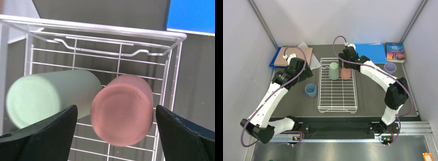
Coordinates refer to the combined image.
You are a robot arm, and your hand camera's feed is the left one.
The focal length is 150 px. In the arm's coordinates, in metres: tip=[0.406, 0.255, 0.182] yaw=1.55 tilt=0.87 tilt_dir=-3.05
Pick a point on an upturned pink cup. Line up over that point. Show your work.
Upturned pink cup: pixel (122, 109)
Where the gripper would land: (116, 108)
Gap right in the picture ≈ 0.007 m
Gap up in the picture ≈ 0.001 m
Picture right, in the arm's axes = (cos(yaw), sin(yaw)) = (cos(1.55), sin(1.55)) = (0.021, 1.000)
Picture up, in the arm's axes = (-sin(yaw), cos(yaw)) = (-1.000, 0.021)
Move = gap right * picture right + gap up * picture up = 0.007 * (0.021, 1.000) + 0.001 * (-1.000, 0.021) = (-0.001, 0.007) m
New position = tip + move = (0.406, 0.255) + (-0.001, 0.007) = (0.405, 0.262) m
Length of the move = sqrt((-0.001)^2 + 0.007^2) = 0.007 m
Lined up before moving (within 0.02 m)? 0.007 < 0.02, so yes
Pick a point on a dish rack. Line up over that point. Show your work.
Dish rack: pixel (112, 33)
Where the gripper would land: (116, 108)
Gap right in the picture ≈ -0.014 m
Gap up in the picture ≈ 0.098 m
Picture right, in the arm's axes = (cos(yaw), sin(yaw)) = (cos(1.55), sin(1.55)) = (0.021, 1.000)
Picture up, in the arm's axes = (-sin(yaw), cos(yaw)) = (-1.000, 0.021)
Move = gap right * picture right + gap up * picture up = -0.014 * (0.021, 1.000) + 0.098 * (-1.000, 0.021) = (-0.098, -0.012) m
New position = tip + move = (0.406, 0.255) + (-0.098, -0.012) = (0.308, 0.243) m
Length of the move = sqrt((-0.098)^2 + (-0.012)^2) = 0.099 m
Lined up before moving (within 0.02 m)? 0.099 >= 0.02, so no
